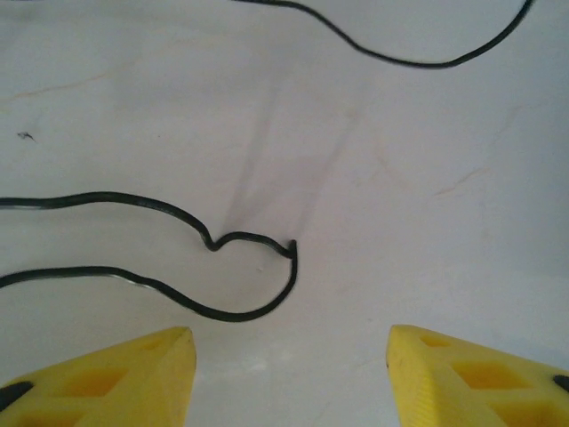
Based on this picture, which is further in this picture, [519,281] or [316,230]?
[519,281]

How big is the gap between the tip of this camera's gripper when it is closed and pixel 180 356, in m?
0.028

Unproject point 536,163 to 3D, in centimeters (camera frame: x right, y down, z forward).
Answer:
(15.4, -3.1, 21.2)

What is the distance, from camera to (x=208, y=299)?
12.0cm

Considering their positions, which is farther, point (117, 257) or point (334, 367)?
point (334, 367)

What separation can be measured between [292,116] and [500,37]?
14.7cm

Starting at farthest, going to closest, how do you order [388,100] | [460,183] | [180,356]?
[460,183], [388,100], [180,356]

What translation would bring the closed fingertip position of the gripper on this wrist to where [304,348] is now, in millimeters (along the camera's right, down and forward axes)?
(6, 18, 44)

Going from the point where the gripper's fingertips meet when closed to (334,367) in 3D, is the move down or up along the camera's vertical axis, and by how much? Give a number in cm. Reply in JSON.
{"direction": "down", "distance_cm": 2.9}

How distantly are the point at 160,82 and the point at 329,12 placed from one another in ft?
0.251

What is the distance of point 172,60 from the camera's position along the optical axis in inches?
4.49

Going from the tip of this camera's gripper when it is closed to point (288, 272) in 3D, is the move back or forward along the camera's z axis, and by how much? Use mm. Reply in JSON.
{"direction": "forward", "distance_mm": 41}

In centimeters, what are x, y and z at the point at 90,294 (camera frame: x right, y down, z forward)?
(-5.8, 2.4, 10.4)

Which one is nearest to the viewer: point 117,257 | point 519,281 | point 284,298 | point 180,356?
point 180,356

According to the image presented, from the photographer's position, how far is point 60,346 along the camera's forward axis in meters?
0.100

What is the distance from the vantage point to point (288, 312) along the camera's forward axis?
134mm

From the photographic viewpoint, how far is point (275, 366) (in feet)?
0.433

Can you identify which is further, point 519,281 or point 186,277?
point 519,281

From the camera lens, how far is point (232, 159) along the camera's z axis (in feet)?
0.405

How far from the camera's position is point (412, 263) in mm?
164

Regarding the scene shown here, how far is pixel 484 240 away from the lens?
0.189 meters

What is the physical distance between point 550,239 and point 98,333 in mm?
254

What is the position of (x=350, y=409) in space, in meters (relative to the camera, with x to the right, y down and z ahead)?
(0.028, 0.084, 0.148)

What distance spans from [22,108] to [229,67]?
0.064 meters

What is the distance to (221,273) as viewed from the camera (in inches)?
4.81

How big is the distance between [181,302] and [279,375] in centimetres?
4.9
